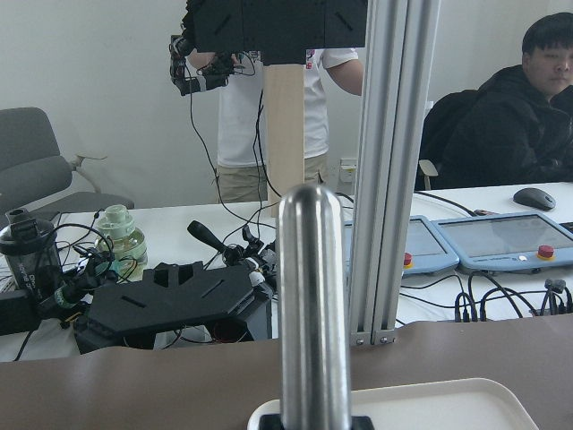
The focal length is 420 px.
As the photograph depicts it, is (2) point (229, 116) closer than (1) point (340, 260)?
No

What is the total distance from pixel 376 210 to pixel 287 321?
38.1 centimetres

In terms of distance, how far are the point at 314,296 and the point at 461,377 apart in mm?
490

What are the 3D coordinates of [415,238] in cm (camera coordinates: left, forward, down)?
(-29.9, 96.7, 5.0)

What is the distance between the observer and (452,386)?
0.495 meters

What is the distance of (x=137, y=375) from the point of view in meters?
0.524

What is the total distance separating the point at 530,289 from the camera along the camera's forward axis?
82.8 centimetres

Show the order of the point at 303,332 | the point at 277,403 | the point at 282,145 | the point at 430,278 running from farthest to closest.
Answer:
the point at 282,145 → the point at 430,278 → the point at 277,403 → the point at 303,332

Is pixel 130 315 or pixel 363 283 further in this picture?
pixel 130 315

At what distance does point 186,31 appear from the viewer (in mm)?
961

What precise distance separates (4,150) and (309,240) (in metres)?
2.233

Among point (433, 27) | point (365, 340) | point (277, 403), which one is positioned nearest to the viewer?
point (433, 27)

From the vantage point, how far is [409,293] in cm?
82.4

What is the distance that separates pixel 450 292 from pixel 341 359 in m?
0.785

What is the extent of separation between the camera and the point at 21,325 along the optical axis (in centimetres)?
74.3

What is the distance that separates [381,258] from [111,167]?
2196 millimetres

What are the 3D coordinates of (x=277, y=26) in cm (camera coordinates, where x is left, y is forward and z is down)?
(2.2, 93.5, -42.9)

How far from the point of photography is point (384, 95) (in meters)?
0.420

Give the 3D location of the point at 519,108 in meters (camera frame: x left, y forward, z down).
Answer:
(-0.793, 1.416, -0.370)

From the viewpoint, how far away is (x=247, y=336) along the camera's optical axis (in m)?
0.614

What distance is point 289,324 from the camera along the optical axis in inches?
4.33

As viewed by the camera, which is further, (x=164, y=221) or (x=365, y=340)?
(x=164, y=221)

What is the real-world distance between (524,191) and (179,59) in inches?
41.42
